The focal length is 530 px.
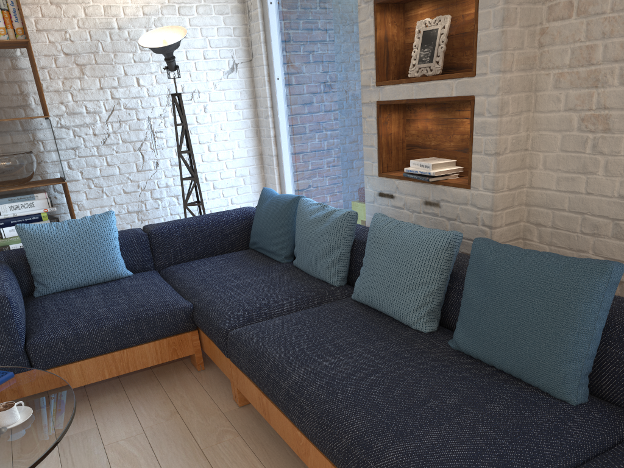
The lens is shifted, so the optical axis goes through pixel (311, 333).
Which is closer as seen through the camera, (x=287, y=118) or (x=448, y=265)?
(x=448, y=265)

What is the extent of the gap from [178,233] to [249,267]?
1.93ft

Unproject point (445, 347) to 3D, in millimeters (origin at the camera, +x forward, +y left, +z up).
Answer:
(1958, -493, -54)

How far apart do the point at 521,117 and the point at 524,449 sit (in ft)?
4.56

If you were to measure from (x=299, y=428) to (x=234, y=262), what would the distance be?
171 centimetres

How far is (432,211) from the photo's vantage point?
2.54 meters

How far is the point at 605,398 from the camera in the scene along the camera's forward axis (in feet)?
5.36

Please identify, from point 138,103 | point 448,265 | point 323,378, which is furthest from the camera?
point 138,103

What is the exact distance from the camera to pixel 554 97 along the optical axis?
2.03 metres

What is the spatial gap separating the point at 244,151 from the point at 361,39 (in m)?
1.93

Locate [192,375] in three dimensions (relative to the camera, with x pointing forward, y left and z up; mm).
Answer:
(2852, 640, -226)

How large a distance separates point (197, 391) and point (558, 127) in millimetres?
1982

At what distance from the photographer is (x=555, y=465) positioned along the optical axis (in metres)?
1.40

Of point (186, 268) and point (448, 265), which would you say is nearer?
point (448, 265)

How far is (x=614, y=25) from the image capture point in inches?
69.7

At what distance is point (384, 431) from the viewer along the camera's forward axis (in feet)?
4.99

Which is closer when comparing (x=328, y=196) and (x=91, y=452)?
(x=91, y=452)

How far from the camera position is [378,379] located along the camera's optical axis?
1.78m

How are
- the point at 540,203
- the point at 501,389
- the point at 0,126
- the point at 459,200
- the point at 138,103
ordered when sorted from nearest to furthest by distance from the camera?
the point at 501,389 < the point at 540,203 < the point at 459,200 < the point at 0,126 < the point at 138,103

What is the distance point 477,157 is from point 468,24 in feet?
1.97

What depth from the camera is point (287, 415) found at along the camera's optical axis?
188 cm

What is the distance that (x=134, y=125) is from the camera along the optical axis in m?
3.97

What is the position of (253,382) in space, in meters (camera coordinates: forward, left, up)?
(2.22, 0.24, -0.21)
